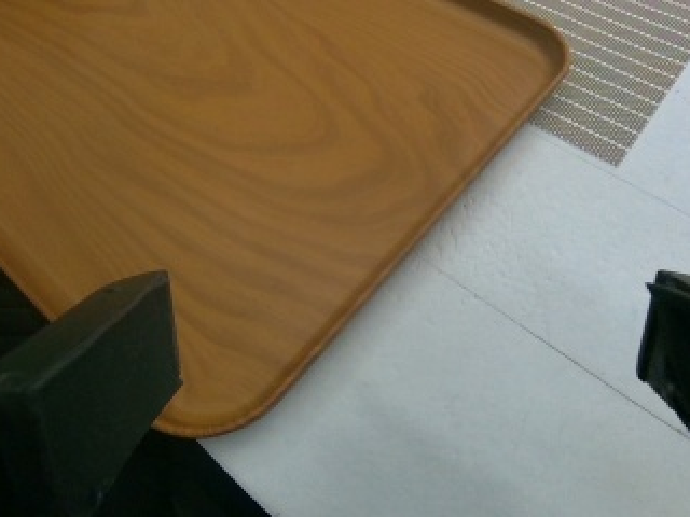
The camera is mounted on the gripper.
What depth does the camera see the spot at x=402, y=352 at?
[A] 343 millimeters
[B] 177 millimeters
[C] 666 millimeters
B
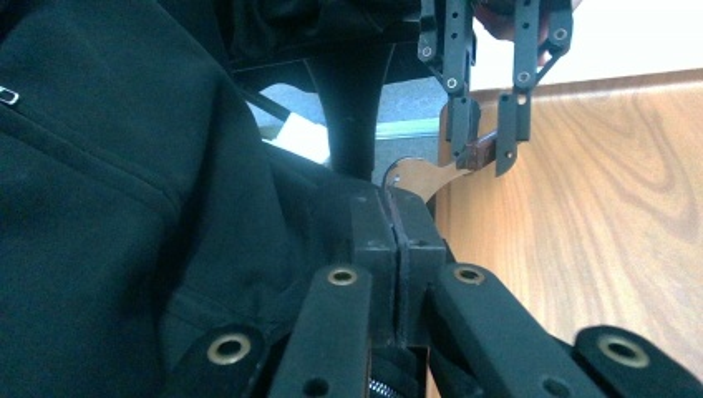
What depth does the camera see the spot at x=105, y=115 at?
[A] 750 millimeters
[B] 172 millimeters
[C] 359 millimeters
B
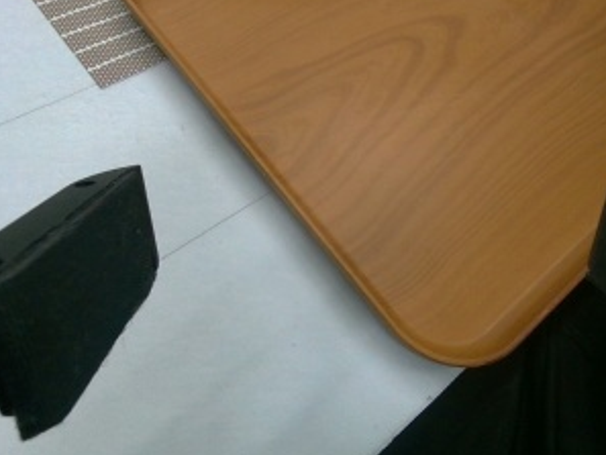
What depth does the camera see the spot at x=231, y=364 at?
[A] 431 millimeters
[B] 101 millimeters
[C] 265 millimeters
[D] 163 millimeters
D
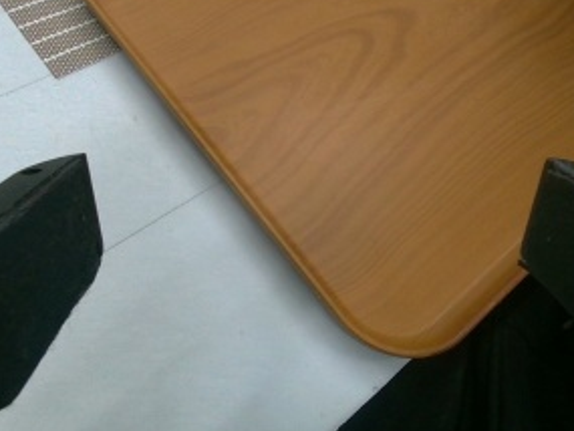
What depth does the camera see the spot at x=407, y=262 at?
[A] 187 millimeters
[B] 362 millimeters
A
